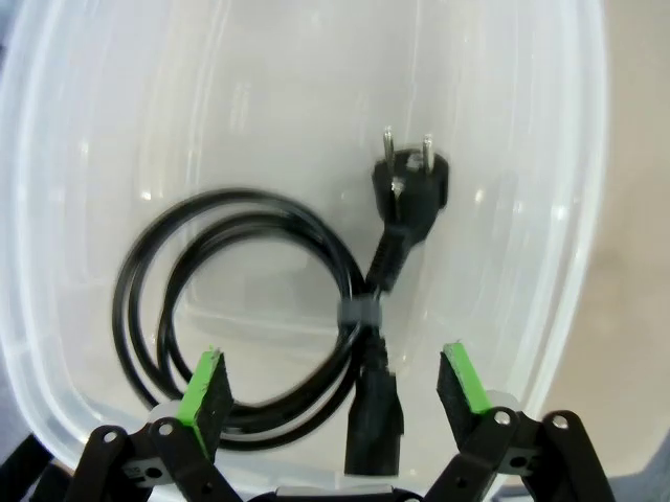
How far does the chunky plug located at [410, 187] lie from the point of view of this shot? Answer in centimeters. 16.3 cm
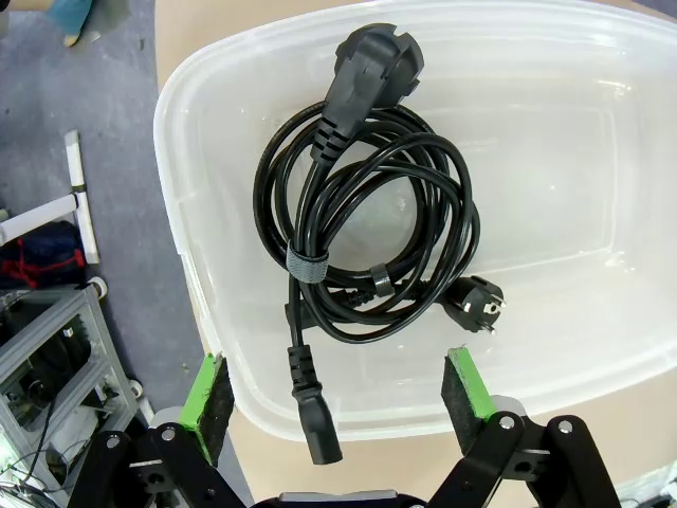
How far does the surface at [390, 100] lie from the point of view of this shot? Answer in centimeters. 14.3 cm
